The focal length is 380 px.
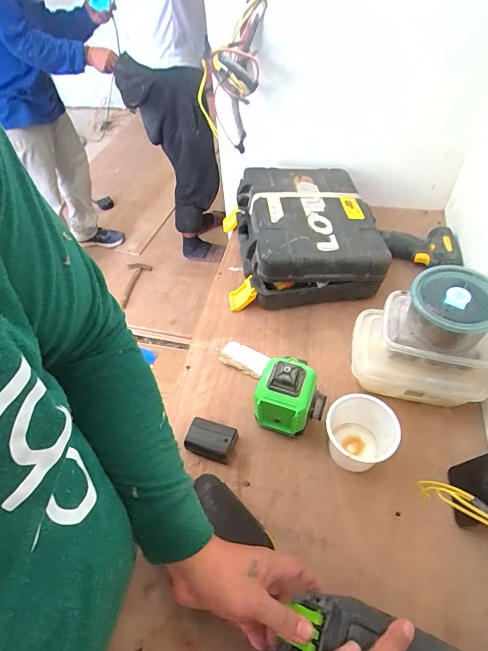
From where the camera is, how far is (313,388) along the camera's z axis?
1.774ft

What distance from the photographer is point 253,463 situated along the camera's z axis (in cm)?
56.9

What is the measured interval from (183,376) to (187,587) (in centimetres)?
35.2

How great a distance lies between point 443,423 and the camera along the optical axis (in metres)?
0.59

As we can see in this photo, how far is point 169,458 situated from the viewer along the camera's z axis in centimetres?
37.0

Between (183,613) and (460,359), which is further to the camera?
(460,359)

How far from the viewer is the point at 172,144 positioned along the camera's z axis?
1395 millimetres

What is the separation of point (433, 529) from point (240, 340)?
41.3cm

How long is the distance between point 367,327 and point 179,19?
1.18 meters

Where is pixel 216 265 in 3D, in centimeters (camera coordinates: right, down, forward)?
(-13.7, -29.9, 187.5)

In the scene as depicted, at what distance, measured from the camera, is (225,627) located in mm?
450

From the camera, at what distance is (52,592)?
0.739ft

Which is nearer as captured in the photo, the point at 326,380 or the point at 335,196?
the point at 326,380

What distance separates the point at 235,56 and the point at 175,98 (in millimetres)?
640

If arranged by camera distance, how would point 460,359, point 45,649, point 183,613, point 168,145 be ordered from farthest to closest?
point 168,145, point 460,359, point 183,613, point 45,649

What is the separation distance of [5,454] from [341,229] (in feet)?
2.16

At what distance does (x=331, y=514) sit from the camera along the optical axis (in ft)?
1.72

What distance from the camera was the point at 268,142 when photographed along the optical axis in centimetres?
99.7

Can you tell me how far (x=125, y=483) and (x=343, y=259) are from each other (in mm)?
500

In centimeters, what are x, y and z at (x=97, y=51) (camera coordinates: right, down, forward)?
(-51.1, -95.7, 132.0)

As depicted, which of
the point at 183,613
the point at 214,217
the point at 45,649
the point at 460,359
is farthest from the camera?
the point at 214,217

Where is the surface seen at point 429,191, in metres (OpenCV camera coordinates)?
(0.440, -0.319, 0.899)

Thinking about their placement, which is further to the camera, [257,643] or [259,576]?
[257,643]
